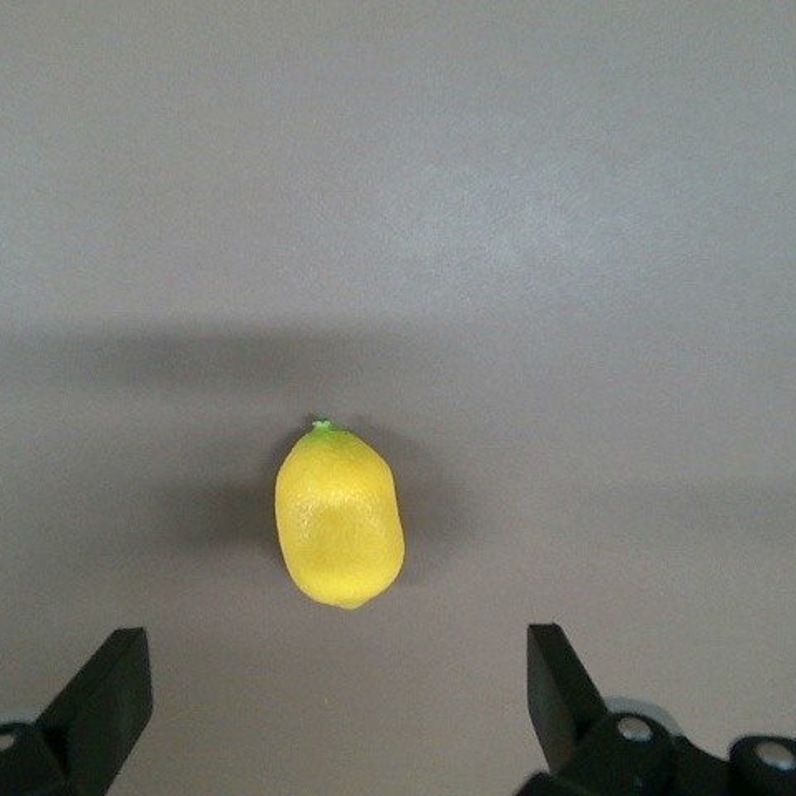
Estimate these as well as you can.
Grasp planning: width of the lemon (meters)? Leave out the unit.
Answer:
0.056
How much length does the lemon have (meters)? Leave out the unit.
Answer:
0.094
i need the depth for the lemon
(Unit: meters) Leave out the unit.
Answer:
0.293
